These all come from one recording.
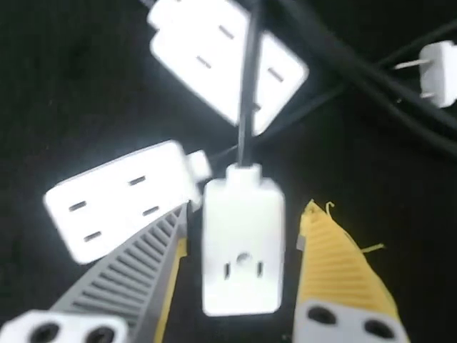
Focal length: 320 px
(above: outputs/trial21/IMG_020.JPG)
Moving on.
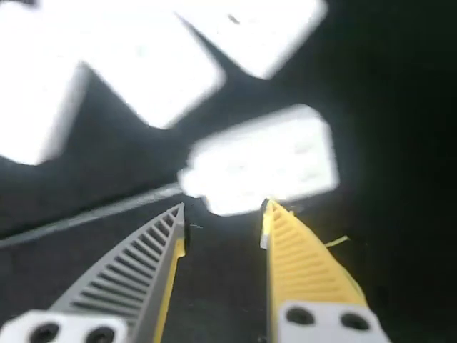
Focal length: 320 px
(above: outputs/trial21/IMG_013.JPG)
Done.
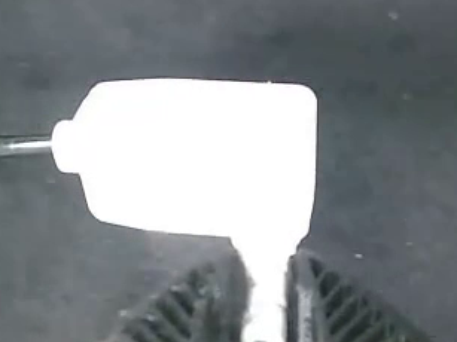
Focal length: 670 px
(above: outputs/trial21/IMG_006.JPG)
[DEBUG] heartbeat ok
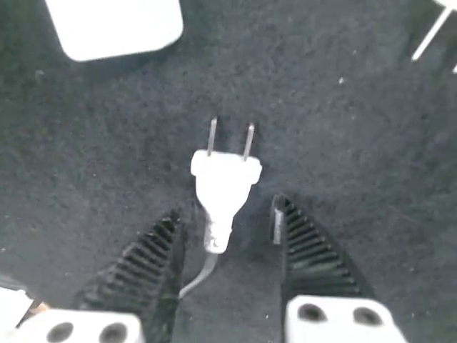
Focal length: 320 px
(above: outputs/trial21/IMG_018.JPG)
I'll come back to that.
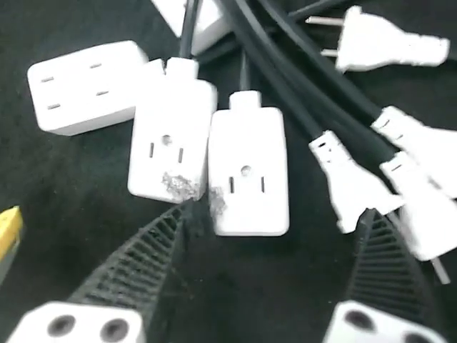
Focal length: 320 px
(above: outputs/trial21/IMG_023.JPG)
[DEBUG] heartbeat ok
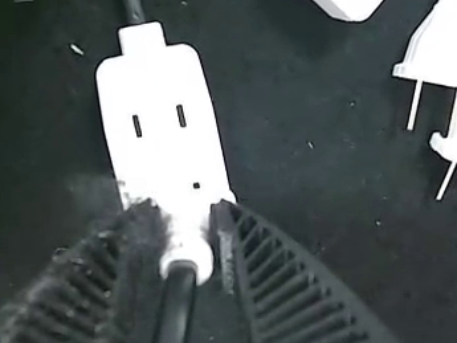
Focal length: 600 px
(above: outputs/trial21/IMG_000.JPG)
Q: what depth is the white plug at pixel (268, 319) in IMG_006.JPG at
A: 13.4 cm
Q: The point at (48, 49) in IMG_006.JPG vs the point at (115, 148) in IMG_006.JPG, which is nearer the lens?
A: The point at (115, 148) in IMG_006.JPG
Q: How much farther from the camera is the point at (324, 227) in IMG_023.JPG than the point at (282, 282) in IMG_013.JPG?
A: 4.8 cm
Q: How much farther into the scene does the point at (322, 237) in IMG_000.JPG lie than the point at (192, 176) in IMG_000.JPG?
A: 3.0 cm
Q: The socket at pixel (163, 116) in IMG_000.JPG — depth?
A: 15.6 cm
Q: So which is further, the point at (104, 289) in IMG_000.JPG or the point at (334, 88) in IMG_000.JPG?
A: The point at (334, 88) in IMG_000.JPG
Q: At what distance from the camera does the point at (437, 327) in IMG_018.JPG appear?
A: 15.5 cm
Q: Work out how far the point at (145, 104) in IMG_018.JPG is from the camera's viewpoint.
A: 11.4 cm
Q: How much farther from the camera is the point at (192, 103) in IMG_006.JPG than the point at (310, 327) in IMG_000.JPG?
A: 4.5 cm
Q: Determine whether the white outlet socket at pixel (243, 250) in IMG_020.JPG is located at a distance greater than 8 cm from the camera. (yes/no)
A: Yes
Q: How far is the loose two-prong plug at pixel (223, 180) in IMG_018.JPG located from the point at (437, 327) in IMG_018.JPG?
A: 13.2 cm
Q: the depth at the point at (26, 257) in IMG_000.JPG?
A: 18.0 cm
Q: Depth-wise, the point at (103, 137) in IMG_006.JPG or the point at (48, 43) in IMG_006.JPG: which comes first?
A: The point at (103, 137) in IMG_006.JPG
